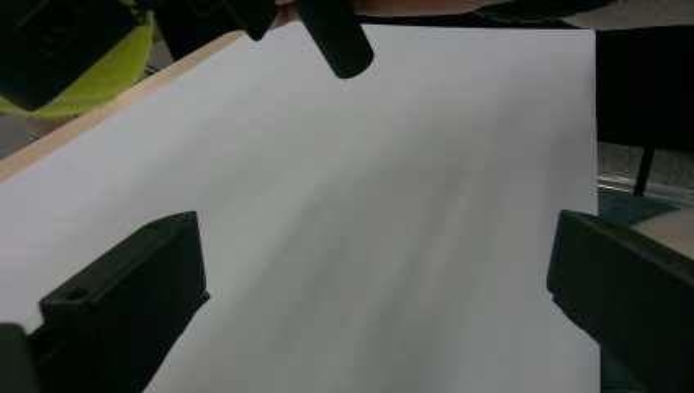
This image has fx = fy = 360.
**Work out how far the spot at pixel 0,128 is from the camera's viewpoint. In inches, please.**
52.9

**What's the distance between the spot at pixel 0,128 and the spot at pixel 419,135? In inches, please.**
67.7

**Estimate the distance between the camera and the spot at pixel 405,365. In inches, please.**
7.4

